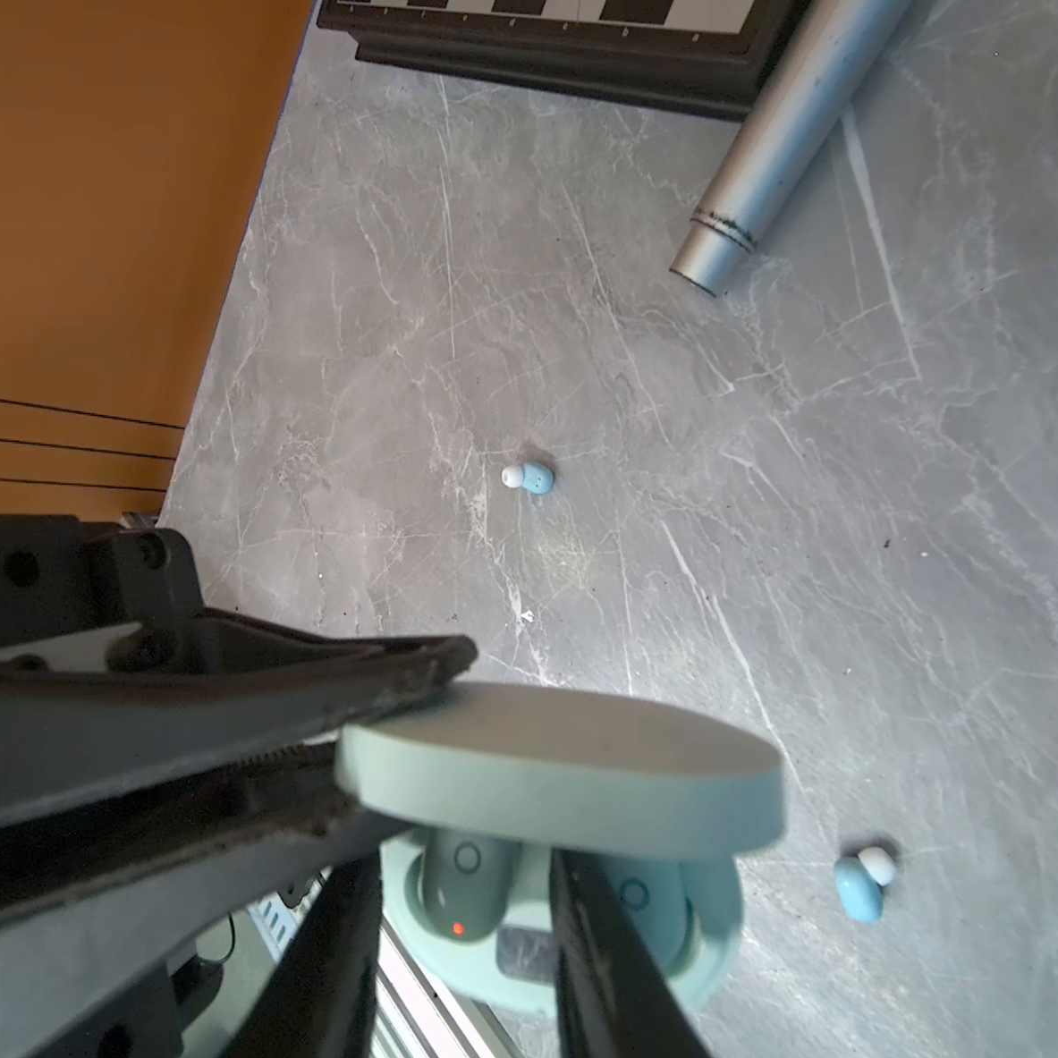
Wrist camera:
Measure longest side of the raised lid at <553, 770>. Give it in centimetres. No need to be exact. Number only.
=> 5
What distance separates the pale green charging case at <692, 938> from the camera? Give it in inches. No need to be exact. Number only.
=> 3
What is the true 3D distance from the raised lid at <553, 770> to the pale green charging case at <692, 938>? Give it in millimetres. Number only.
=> 46
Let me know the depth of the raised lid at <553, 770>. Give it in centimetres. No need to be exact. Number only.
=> 7
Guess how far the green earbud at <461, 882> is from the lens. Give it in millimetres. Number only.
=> 94
